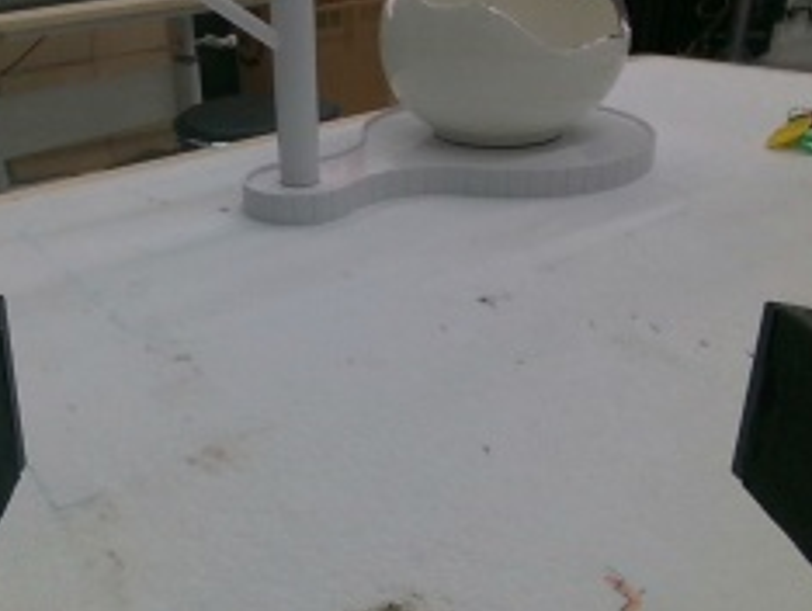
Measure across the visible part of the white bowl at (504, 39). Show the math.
Physical span ≈ 12.6 cm
Opposite edges: (386, 2), (603, 95)
Span in pixels = √((603 − 386)² + (95 − 2)²) = 236 px
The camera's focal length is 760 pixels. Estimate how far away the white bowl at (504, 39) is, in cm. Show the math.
Distance = focal length × physical span ÷ span in pixels = 760 × 12.6 ÷ 236 = 40.6 cm
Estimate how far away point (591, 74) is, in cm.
38.6
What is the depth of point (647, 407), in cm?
22.4
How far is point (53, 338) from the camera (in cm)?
27.9
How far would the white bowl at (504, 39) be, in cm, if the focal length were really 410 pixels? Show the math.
Distance = focal length × physical span ÷ span in pixels = 410 × 12.6 ÷ 236 = 21.9 cm
